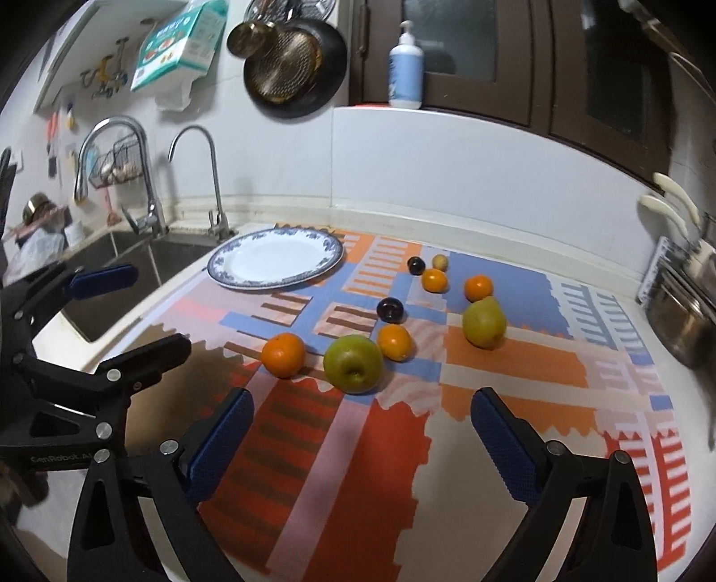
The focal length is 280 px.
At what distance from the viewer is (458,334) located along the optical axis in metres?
0.297

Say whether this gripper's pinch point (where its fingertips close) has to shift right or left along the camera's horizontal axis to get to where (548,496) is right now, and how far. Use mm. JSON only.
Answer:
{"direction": "right", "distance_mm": 46}

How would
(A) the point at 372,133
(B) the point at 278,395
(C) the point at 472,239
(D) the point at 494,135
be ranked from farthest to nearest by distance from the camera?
(C) the point at 472,239 > (A) the point at 372,133 > (D) the point at 494,135 > (B) the point at 278,395

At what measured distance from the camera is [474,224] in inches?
18.46

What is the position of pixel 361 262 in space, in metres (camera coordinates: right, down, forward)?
(-0.001, -0.071, 0.428)

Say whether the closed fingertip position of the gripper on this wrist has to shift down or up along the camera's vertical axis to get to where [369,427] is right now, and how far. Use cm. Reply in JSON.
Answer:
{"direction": "down", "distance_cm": 5.8}

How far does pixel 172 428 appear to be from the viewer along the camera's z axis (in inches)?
7.10

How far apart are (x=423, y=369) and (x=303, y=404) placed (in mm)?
116

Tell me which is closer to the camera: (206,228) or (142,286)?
(142,286)

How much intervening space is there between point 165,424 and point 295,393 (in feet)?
0.417

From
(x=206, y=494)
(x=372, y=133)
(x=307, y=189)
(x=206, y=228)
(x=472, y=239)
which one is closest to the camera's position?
(x=206, y=494)

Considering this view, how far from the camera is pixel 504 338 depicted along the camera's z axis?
0.294 meters

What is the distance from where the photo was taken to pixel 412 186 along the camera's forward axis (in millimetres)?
467

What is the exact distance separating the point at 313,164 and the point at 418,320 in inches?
15.15

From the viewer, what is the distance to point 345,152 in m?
0.462

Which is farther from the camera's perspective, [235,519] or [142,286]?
[142,286]

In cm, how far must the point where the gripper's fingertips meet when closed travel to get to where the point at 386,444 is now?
9.3

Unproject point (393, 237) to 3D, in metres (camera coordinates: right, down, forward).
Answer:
(0.059, -0.134, 0.511)

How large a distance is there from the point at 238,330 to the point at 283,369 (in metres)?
0.099

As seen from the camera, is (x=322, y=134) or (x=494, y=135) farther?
(x=322, y=134)

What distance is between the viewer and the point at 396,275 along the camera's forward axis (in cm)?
39.9

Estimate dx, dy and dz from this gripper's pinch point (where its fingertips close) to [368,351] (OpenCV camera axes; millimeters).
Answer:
(4, -2, 84)

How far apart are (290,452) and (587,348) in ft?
1.230

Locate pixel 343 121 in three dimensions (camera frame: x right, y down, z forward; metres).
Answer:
(-0.034, -0.343, 0.424)

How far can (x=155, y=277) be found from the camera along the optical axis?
406 millimetres

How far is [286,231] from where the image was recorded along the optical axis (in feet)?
1.641

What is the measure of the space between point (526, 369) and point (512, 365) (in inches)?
0.70
